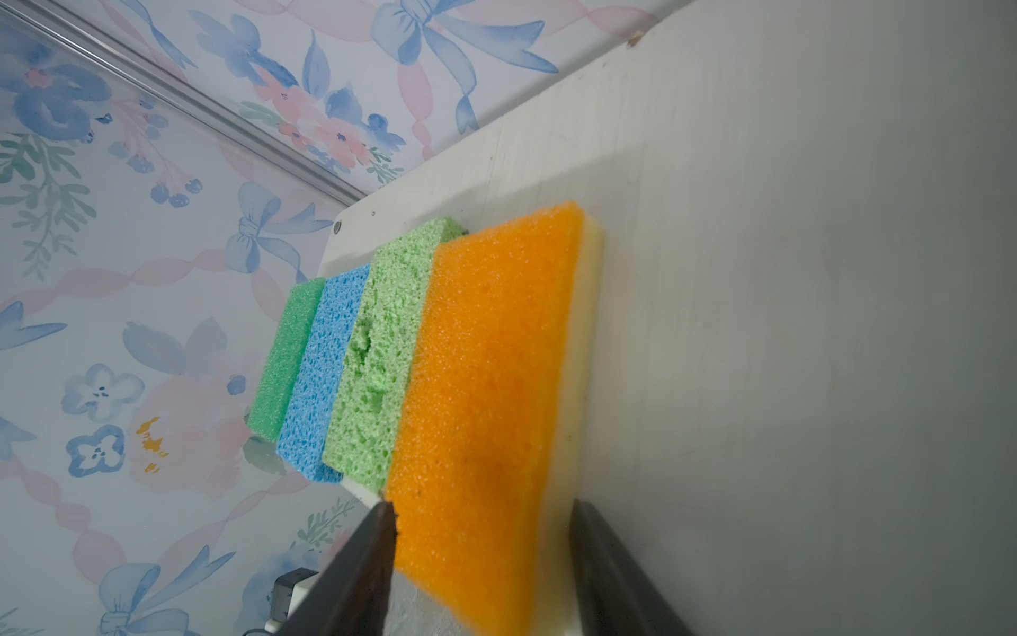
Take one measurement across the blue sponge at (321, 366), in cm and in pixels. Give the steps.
Actual size ~ 12.7 cm
Edges: (307, 478), (333, 278)
Apparent size = sqrt((333 - 307)**2 + (478 - 278)**2) = 202 px
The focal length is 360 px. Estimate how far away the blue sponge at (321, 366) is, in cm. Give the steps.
Depth = focal length * actual size / apparent size = 360 * 12.7 / 202 = 22.6 cm
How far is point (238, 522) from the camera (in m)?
0.591
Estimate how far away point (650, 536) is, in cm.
8.8
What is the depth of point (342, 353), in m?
0.211
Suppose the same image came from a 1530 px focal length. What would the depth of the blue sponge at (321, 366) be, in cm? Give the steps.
Depth = focal length * actual size / apparent size = 1530 * 12.7 / 202 = 96.2 cm
